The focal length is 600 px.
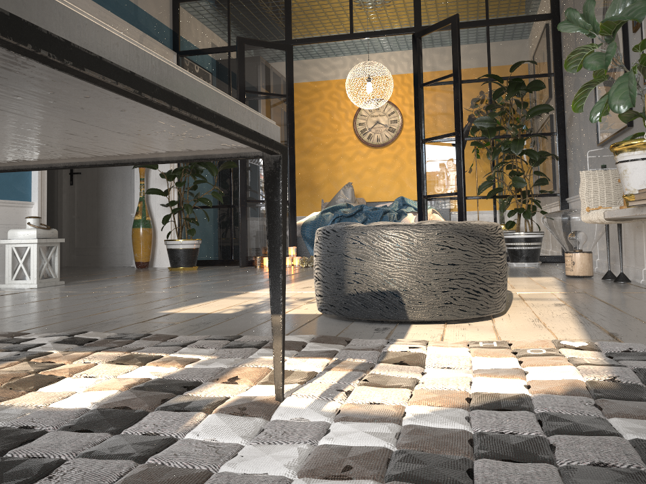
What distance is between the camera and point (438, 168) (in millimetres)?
5680

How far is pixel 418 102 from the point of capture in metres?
5.87

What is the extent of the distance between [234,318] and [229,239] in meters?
4.20

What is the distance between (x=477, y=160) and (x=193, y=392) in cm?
508

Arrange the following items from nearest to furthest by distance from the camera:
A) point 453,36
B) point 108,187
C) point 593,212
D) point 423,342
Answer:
point 423,342 < point 593,212 < point 453,36 < point 108,187

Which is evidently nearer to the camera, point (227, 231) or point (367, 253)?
point (367, 253)

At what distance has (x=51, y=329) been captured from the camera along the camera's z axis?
2.11 meters

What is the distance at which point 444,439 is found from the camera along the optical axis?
0.85 m

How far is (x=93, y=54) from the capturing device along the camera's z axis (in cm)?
50

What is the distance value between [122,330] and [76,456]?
127 cm

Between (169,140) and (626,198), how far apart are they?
219cm

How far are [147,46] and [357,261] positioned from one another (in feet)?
15.7

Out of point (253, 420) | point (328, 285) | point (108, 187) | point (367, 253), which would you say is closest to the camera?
point (253, 420)

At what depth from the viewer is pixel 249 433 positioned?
951 mm

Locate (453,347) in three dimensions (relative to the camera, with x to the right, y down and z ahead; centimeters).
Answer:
(32, 26, 150)

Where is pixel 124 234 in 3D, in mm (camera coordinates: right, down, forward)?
(-2299, -88, 6925)

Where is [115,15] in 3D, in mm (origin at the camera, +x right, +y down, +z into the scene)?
(-1893, -2066, 5319)

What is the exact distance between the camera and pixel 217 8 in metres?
6.39

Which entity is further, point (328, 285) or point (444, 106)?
point (444, 106)

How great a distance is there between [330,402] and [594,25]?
2.22 m

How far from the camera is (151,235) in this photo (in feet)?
20.4

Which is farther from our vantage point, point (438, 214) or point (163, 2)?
point (163, 2)

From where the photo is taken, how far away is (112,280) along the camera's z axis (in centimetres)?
452
